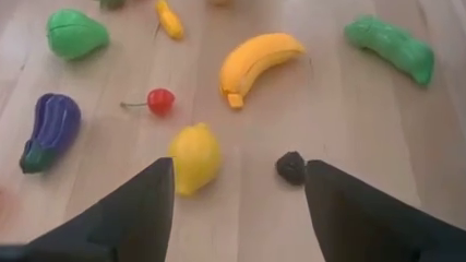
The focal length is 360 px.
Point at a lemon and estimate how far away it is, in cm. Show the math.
Position in the image: (193, 157)
Edge pixels: (189, 125), (201, 188)
Span in pixels = sqrt((201 - 189)^2 + (188 - 125)^2) = 64 px
Physical span: about 5.0 cm
Distance = focal length * physical span / span in pixels = 360 * 5.0 / 64 = 28.1 cm
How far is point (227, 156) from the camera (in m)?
0.310
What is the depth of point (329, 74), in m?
0.352
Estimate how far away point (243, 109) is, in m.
0.335
